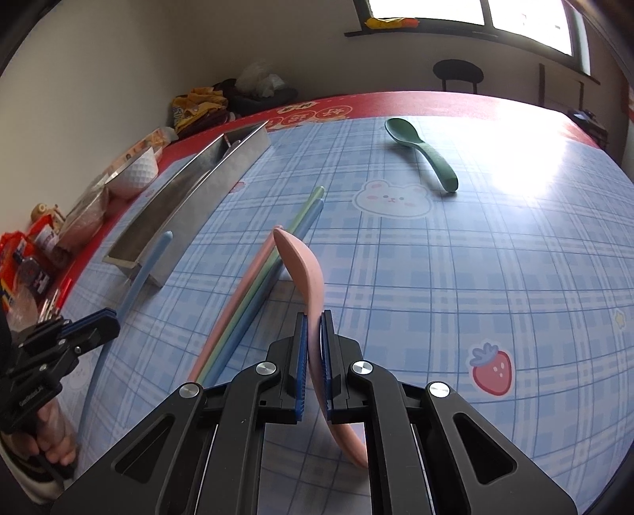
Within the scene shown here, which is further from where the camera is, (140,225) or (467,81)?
(467,81)

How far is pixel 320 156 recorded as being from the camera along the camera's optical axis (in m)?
0.27

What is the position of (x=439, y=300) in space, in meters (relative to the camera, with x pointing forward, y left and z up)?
(0.126, -0.072, -0.021)

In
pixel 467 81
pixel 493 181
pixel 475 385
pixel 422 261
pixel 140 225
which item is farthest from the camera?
pixel 467 81

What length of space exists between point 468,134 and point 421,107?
134mm

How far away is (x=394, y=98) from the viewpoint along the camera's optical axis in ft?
1.29

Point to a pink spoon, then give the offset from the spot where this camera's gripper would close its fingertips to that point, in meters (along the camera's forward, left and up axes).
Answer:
[305,269], offset (-0.008, 0.005, 0.033)

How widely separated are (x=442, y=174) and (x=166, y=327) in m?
0.26

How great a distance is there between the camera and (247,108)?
2.898 ft

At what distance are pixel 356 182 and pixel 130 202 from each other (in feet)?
1.64

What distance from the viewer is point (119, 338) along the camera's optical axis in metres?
0.17

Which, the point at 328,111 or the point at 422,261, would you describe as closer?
the point at 422,261

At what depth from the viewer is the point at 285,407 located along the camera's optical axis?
64mm

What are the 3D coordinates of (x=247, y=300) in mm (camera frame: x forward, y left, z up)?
(157, 43, -24)

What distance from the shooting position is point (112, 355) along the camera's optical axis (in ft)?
0.53

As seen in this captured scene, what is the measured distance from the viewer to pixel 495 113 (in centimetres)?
28.0

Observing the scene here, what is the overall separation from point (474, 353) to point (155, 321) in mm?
230

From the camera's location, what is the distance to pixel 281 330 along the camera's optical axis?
0.14m
